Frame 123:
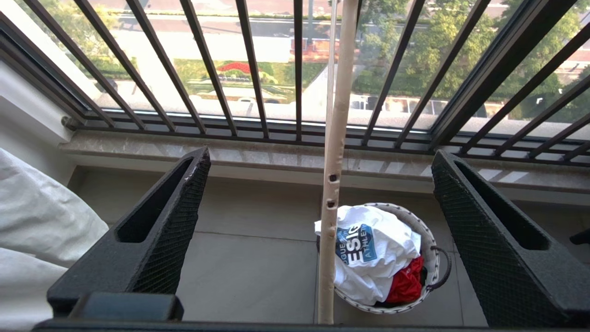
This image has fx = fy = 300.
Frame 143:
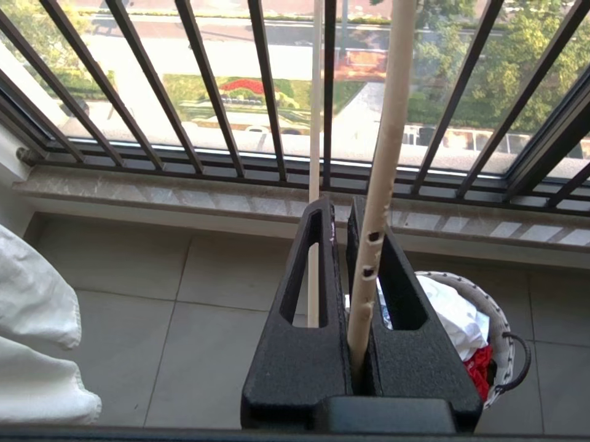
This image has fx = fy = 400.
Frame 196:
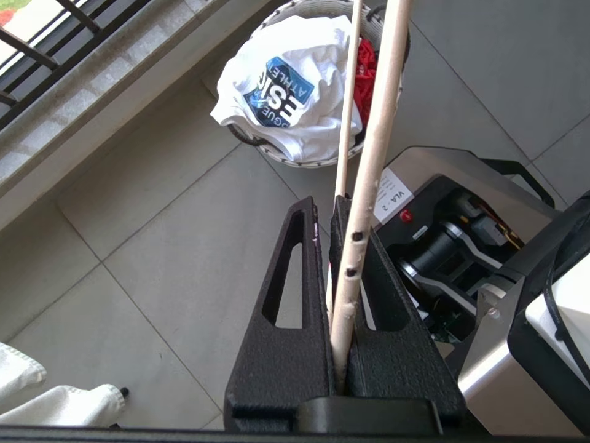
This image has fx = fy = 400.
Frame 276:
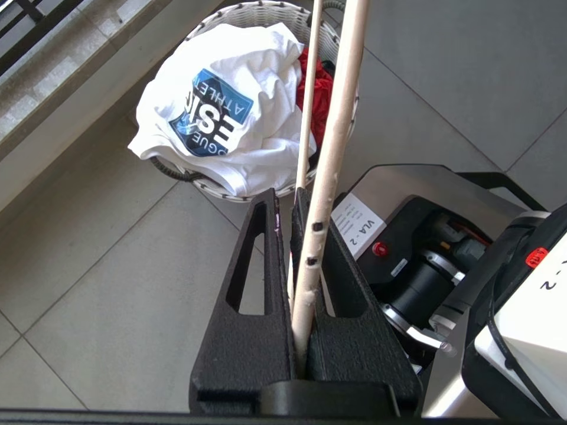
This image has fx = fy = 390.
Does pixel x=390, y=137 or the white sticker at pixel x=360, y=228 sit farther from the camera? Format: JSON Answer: {"result": "pixel x=390, y=137"}
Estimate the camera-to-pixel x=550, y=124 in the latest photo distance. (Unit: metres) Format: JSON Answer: {"result_m": 1.089}
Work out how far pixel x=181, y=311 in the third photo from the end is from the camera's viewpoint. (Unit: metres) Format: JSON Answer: {"result_m": 1.366}
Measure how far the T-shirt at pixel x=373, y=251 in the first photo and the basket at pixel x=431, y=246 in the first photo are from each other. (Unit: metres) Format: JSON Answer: {"result_m": 0.238}
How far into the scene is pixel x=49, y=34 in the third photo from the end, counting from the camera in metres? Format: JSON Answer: {"result_m": 0.807}
